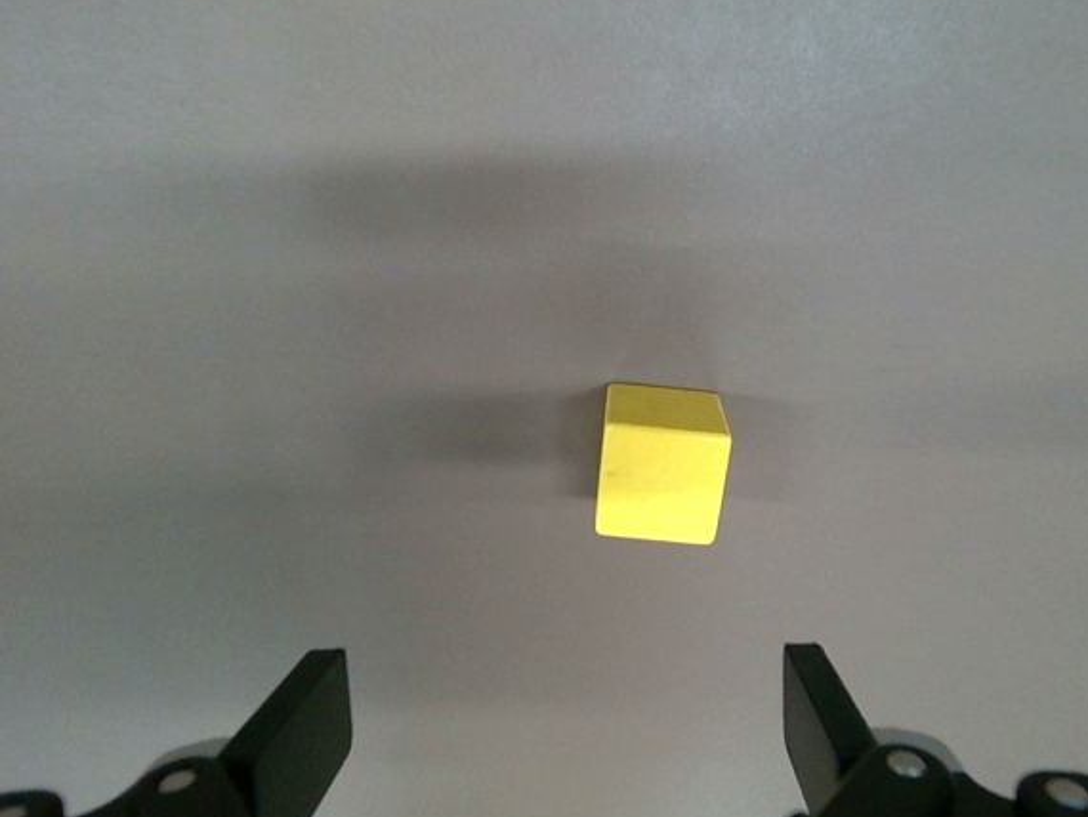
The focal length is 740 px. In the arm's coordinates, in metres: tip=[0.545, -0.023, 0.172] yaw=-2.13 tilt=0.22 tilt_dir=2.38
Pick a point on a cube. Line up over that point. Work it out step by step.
Cube: pixel (663, 462)
Spot straight below the gripper: (598, 441)
Gap right in the picture ≈ 0.024 m
Gap up in the picture ≈ -0.008 m
Picture right, in the arm's axes = (cos(yaw), sin(yaw)) = (cos(-2.13), sin(-2.13)) = (-0.531, -0.848)
Picture up, in the arm's axes = (-sin(yaw), cos(yaw)) = (0.848, -0.531)
Move = gap right × picture right + gap up × picture up = 0.024 × (-0.531, -0.848) + (-0.008) × (0.848, -0.531) = (-0.020, -0.016) m
Goal = tip + move = (0.545, -0.023) + (-0.020, -0.016) = (0.525, -0.039) m
Distance to move = √((-0.020)² + (-0.016)²) = 0.026 m
Lined up before the move (within 0.02 m)? 0.026 ≥ 0.02, so no
